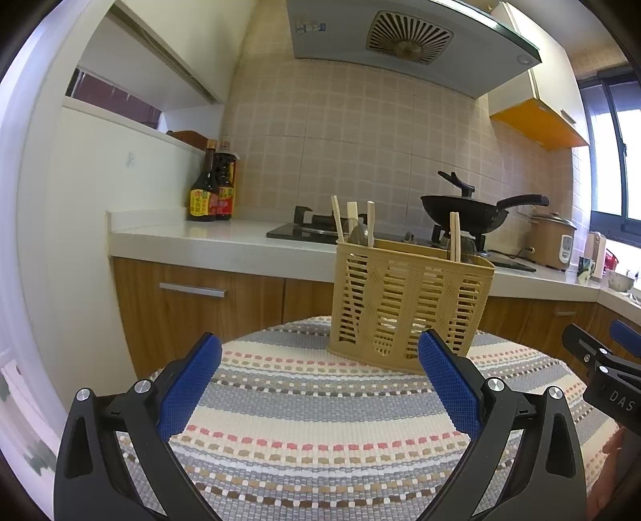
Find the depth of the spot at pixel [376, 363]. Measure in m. About 0.284 m.
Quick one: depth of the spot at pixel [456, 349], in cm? About 25.1 cm.
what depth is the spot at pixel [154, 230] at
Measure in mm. About 438 mm.
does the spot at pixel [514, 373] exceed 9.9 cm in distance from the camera Yes.
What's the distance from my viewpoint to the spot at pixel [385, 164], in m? About 0.924 m.
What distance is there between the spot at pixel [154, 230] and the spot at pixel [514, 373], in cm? About 69.8 cm.
